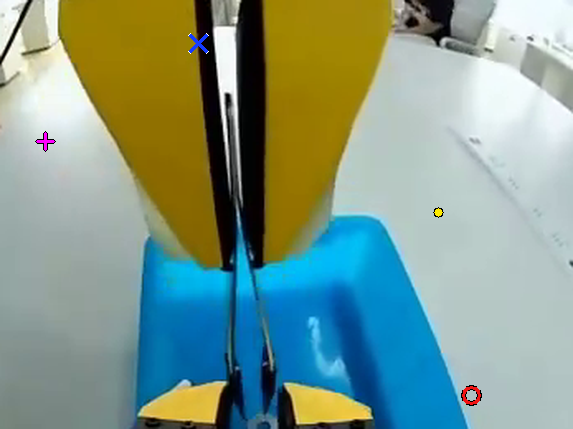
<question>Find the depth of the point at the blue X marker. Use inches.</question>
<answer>1.7 in</answer>
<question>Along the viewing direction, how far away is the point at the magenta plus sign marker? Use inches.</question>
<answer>12.1 in</answer>
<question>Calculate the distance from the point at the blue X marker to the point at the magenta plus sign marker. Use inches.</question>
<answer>14.4 in</answer>
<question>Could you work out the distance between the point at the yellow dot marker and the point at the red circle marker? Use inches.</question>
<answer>6.3 in</answer>
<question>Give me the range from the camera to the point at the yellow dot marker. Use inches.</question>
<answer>11.0 in</answer>
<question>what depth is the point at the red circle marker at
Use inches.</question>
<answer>6.5 in</answer>
